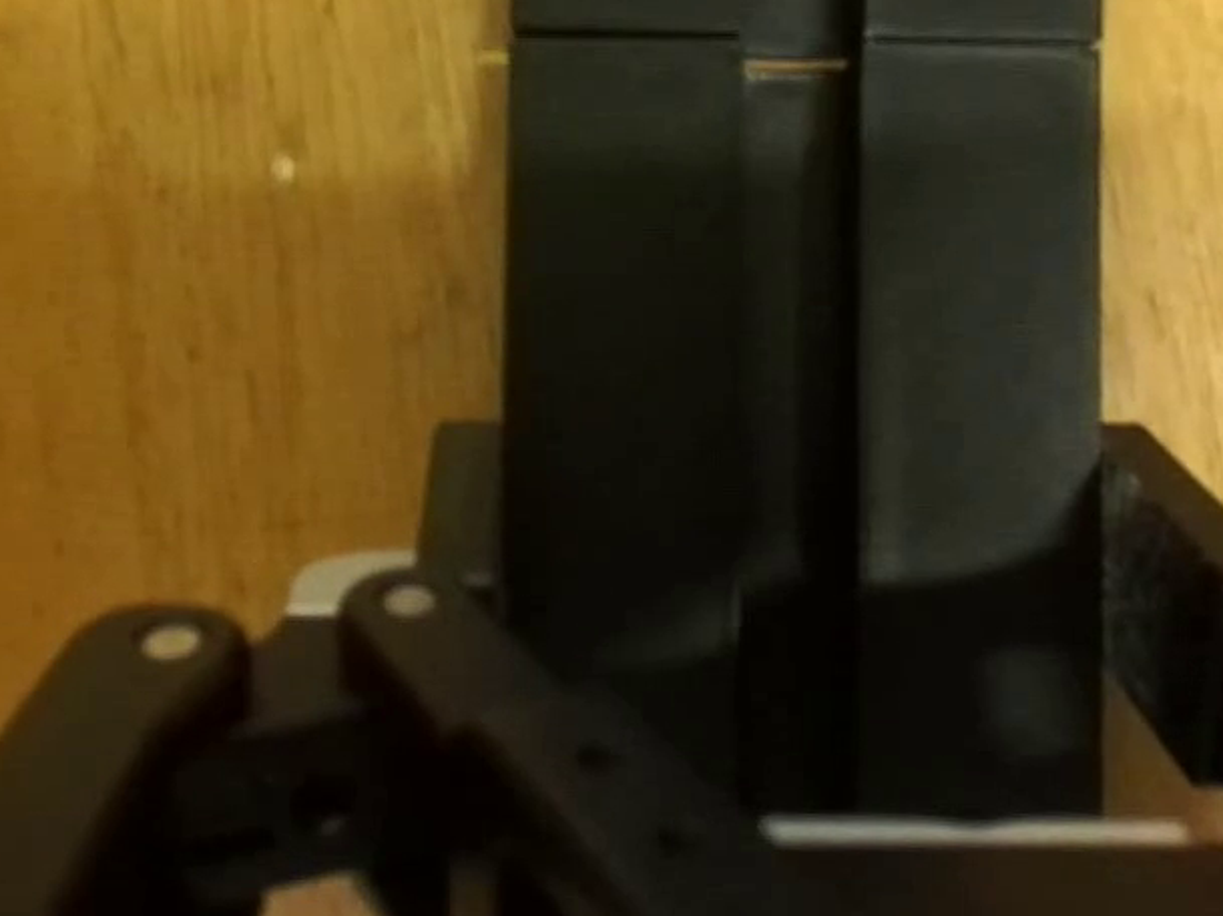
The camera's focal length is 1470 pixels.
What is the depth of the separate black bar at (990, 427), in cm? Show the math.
Real size ≈ 2.4 cm
Endpoints: (859, 427), (1096, 428)
Apparent size = sqrt((1096 - 859)^2 + (428 - 427)^2) = 237 px
Depth = focal length * real size / apparent size = 1470 * 2.4 / 237 = 14.9 cm
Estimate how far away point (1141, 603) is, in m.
0.15
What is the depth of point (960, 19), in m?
0.14
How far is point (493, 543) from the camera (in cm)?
13.3
